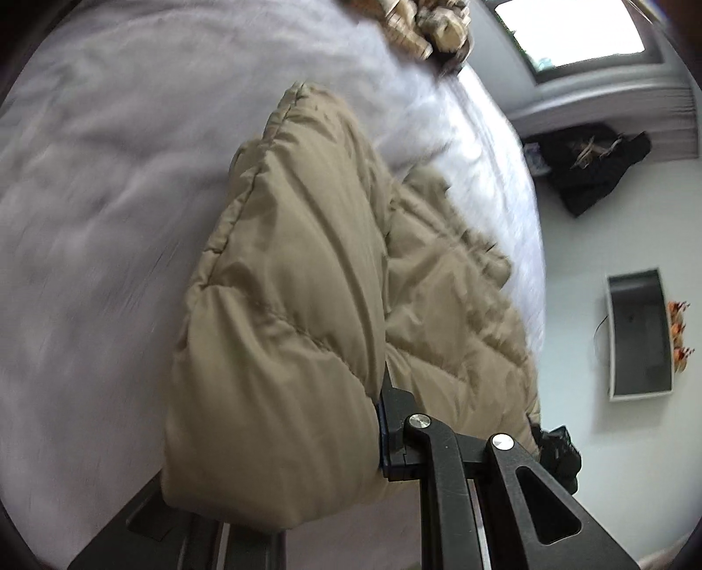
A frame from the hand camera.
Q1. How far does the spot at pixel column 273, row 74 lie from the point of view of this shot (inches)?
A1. 8.4 in

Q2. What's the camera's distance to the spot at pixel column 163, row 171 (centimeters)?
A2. 14.9 cm

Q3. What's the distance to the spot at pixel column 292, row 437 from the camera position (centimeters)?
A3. 6.9 cm

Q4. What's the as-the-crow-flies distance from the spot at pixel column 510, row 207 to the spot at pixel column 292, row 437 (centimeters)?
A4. 84.4 cm

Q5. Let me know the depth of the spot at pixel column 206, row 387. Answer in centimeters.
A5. 6.4 cm

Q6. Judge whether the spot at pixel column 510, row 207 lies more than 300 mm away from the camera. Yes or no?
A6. yes

